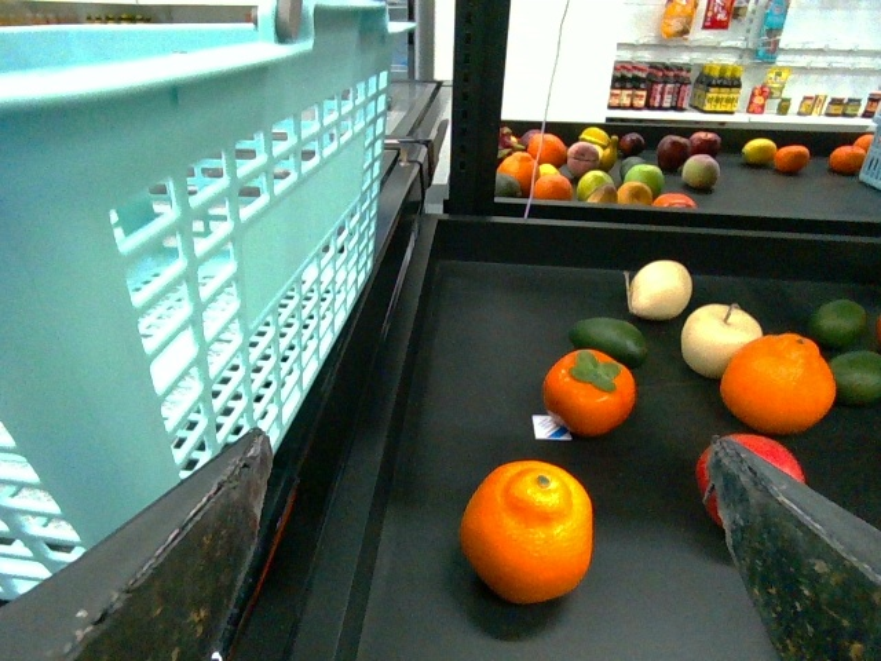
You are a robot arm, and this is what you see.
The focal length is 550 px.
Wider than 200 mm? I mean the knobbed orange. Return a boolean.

False

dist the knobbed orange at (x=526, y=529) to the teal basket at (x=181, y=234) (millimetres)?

290 mm.

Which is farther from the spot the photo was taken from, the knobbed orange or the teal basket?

The knobbed orange.

